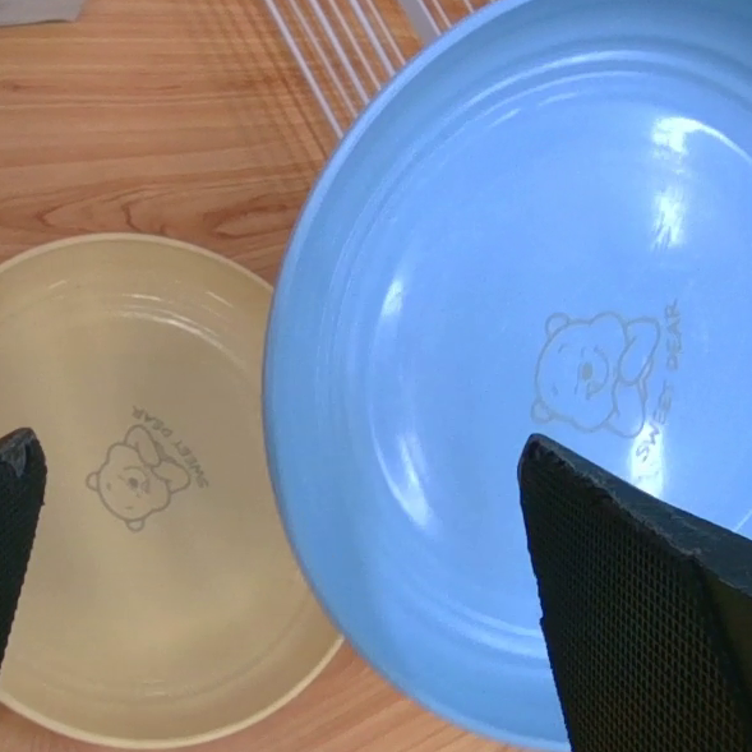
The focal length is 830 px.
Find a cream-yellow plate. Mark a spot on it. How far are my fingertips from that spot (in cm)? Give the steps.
Where the fingertips would meet: pixel (278, 457), depth ≈ 14.9 cm
Cream-yellow plate: pixel (127, 479), depth ≈ 34.1 cm
Forward = object depth − fingertip depth = 34.1 − 14.9 = 19.2 cm
Right of the fingertips ≈ -6.3 cm
Down from the fingertips ≈ 3.4 cm
Total distance = √(forward² + right² + down²) = √(19.2² + (-6.3)² + 3.4²) = 20.5 cm
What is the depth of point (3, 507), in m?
0.129
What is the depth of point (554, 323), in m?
0.219
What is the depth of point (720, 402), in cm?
23.5
